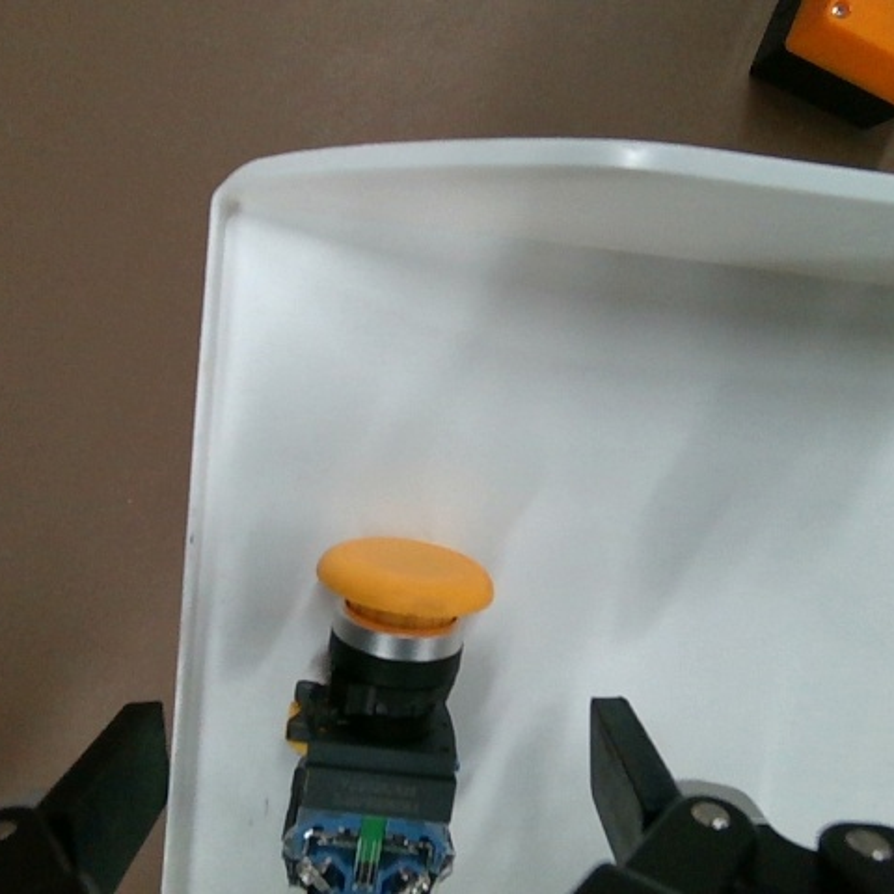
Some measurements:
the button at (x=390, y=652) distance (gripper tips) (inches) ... 0.8
